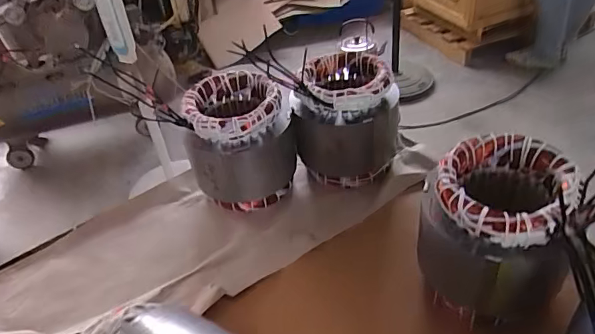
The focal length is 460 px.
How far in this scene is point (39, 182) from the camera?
7.563ft

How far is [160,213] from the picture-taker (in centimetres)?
68.4

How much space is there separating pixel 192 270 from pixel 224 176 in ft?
0.424

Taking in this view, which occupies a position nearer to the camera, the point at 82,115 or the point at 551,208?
the point at 551,208

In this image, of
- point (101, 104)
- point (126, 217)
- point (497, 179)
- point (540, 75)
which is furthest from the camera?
point (540, 75)

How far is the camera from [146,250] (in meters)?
0.628

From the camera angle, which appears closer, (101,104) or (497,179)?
(497,179)

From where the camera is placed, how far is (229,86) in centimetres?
65.8

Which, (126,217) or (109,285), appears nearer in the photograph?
(109,285)

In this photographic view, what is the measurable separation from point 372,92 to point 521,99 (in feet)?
6.750

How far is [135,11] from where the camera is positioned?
2249 millimetres

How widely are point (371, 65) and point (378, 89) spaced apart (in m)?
0.076

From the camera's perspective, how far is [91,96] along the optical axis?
7.195 feet

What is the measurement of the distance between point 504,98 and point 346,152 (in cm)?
205.8

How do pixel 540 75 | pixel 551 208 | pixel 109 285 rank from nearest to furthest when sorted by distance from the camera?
pixel 551 208 → pixel 109 285 → pixel 540 75

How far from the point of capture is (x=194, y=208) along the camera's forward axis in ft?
2.256

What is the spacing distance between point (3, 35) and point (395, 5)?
2.132 metres

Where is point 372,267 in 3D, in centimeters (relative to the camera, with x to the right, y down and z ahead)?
(9.8, 13.1, 59.9)

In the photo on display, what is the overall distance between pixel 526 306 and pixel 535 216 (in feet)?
0.400

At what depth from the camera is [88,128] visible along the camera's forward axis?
259.0 centimetres

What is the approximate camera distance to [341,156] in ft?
2.098

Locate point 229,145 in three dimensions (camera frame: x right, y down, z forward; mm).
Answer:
(-87, -27, 590)

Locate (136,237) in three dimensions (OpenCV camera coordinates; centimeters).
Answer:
(-22.8, 10.0, 64.9)
